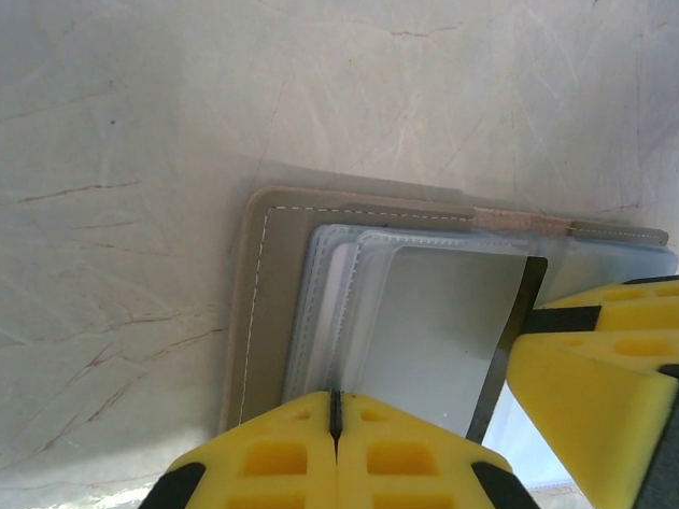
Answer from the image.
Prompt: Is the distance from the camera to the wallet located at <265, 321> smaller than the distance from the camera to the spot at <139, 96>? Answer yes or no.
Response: no

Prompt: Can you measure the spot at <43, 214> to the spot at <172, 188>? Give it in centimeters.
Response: 2 centimeters

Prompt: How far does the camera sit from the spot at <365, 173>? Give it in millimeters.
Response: 91 millimeters

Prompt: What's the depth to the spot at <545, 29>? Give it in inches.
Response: 4 inches

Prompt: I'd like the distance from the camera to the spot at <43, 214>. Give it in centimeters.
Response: 7 centimeters

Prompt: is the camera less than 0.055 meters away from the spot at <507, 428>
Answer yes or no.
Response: no

